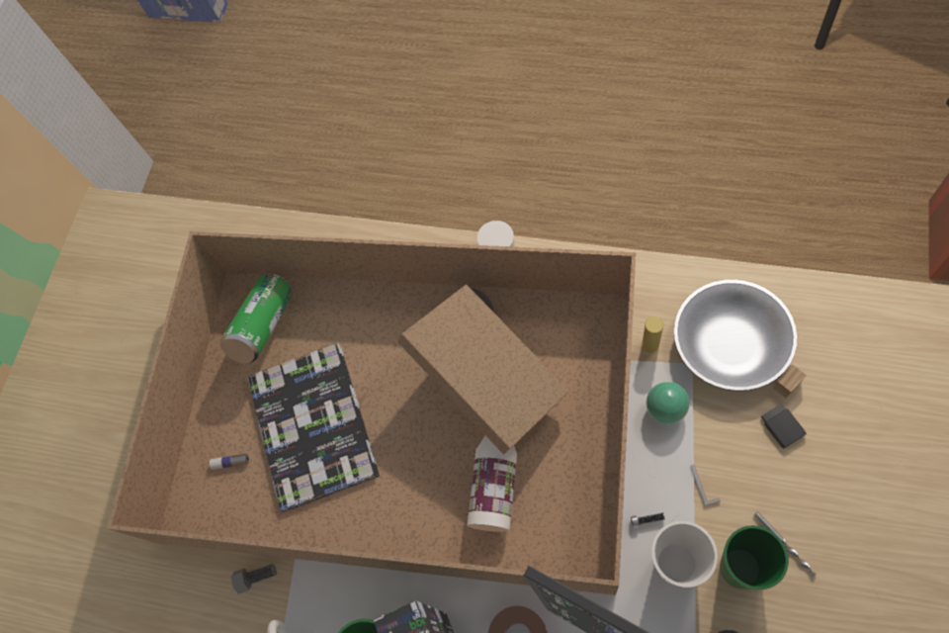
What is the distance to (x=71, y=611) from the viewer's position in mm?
1074

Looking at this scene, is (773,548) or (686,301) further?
(686,301)

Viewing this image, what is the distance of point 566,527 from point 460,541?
0.135 m

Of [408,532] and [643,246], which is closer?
[408,532]

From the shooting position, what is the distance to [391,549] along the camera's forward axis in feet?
3.442

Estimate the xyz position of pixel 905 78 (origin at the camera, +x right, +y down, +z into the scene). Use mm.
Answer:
(1179, -650, 2270)

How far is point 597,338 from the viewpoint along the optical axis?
3.689ft

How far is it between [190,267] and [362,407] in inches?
11.92

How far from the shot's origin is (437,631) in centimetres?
88.3

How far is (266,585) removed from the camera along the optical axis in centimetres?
105.6

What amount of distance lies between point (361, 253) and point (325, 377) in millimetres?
177

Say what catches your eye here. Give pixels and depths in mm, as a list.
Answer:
- cylinder (652, 333): 1050 mm
- ball (667, 403): 1027 mm

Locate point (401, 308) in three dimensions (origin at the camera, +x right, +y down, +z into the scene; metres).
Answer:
(-0.103, -0.012, 1.179)

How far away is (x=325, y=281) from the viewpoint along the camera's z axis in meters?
1.212

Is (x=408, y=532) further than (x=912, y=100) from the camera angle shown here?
No

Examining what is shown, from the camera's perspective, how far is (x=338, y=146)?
7.944ft

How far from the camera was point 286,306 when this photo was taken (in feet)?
3.855

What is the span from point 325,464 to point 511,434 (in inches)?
10.36
